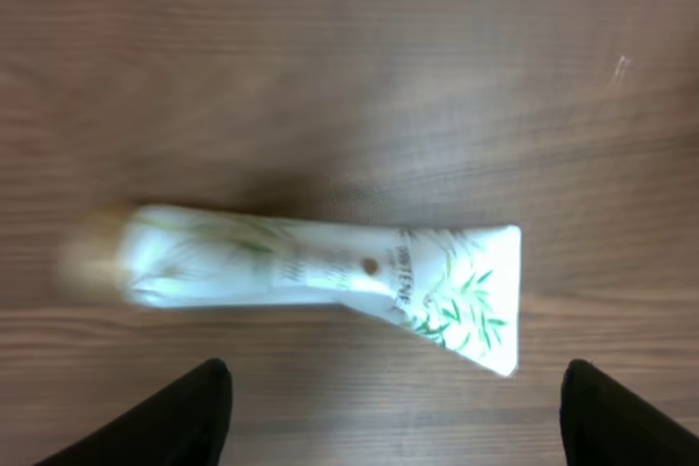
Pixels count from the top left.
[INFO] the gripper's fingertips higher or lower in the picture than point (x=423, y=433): higher
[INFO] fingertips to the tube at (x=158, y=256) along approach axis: 12.0 centimetres
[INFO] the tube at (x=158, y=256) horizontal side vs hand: left
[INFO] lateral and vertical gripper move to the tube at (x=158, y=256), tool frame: left: 12.2 centimetres and down: 3.4 centimetres
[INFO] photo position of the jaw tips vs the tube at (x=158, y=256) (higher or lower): lower
